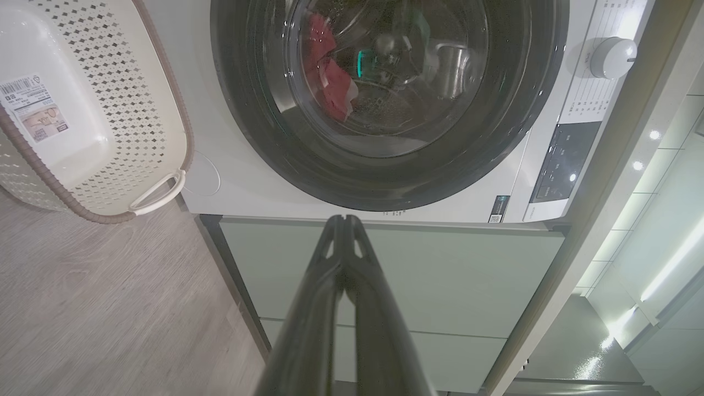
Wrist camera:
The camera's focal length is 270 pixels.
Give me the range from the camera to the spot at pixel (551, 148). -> About 477 millimetres.
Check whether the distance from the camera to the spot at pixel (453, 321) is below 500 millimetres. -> No.
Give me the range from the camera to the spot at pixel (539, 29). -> About 348 millimetres.
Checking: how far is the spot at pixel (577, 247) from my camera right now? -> About 584 millimetres.
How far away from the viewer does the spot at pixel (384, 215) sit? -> About 597 millimetres.
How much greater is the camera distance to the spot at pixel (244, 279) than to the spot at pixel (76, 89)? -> About 404 millimetres.
